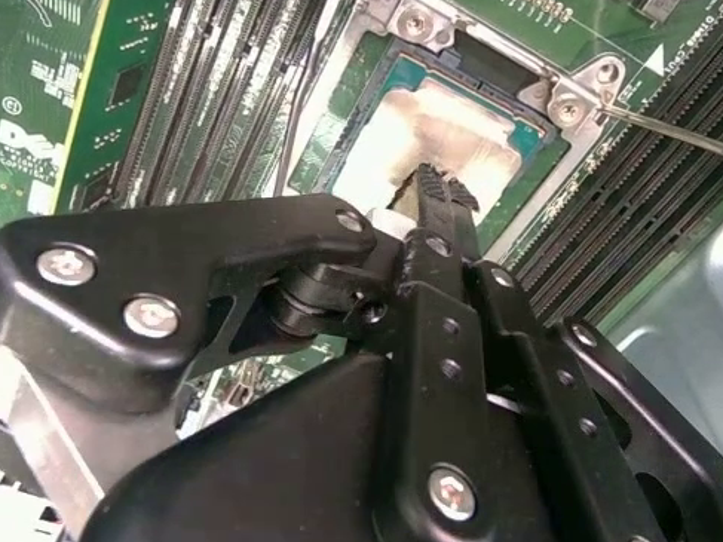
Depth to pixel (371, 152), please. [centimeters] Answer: 15.9 centimeters
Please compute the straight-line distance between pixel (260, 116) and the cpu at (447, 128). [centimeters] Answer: 5.1 centimeters
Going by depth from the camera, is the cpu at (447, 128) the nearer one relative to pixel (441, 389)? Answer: no
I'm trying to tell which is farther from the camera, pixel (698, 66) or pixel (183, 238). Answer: pixel (698, 66)
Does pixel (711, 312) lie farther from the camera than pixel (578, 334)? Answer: yes
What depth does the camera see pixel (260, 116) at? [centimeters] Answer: 16.2 centimeters
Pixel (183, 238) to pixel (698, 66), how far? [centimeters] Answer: 13.5 centimeters
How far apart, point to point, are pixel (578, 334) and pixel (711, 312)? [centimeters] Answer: 8.1 centimeters
